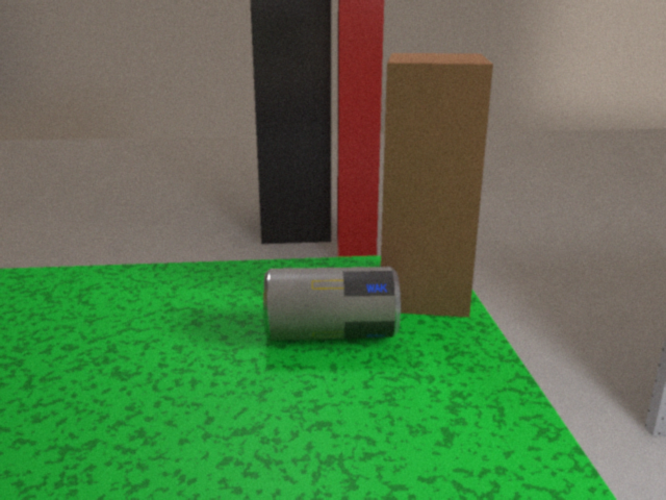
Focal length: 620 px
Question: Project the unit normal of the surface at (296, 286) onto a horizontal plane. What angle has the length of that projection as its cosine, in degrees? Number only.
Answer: 54

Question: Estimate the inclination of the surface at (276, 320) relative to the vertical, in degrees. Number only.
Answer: 1

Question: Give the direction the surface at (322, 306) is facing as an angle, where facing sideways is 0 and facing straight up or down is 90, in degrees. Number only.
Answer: 21

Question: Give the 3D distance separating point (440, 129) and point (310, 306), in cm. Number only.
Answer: 20

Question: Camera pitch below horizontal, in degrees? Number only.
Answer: 22

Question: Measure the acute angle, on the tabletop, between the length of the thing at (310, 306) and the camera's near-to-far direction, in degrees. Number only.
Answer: 88

